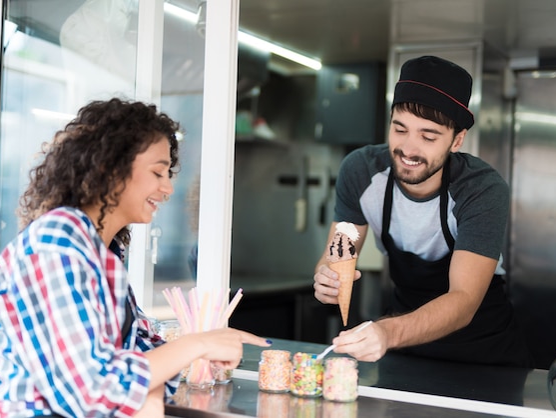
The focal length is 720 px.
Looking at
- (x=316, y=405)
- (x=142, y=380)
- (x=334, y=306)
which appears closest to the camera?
(x=142, y=380)

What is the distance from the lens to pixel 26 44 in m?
2.48

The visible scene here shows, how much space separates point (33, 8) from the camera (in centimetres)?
247

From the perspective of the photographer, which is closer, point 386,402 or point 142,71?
point 386,402

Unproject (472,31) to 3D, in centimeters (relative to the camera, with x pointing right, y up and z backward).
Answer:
(106, 97, -392)

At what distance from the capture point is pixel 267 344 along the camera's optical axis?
1.57 metres

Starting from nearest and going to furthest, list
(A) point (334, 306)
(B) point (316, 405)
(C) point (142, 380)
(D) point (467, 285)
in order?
(C) point (142, 380) < (B) point (316, 405) < (D) point (467, 285) < (A) point (334, 306)

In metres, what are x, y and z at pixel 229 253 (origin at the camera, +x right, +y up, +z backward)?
(-0.14, -0.13, -2.05)

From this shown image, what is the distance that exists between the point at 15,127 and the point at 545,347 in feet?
10.3

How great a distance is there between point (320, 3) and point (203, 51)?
161 cm

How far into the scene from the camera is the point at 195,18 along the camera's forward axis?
6.85 ft

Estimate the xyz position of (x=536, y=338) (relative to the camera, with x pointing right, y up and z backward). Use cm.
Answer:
(149, -75, -415)

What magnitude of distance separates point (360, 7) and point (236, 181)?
2.36m

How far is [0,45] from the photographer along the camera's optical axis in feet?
8.15

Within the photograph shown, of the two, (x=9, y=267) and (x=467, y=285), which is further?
(x=467, y=285)

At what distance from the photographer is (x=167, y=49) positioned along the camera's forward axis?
2.15 meters

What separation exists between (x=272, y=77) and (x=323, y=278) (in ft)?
12.4

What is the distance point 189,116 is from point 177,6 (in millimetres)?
336

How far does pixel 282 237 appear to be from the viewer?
18.6 feet

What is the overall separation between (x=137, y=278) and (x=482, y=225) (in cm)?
106

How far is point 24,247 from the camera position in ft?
4.25

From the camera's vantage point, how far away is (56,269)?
4.09 ft

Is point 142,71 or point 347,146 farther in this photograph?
point 347,146
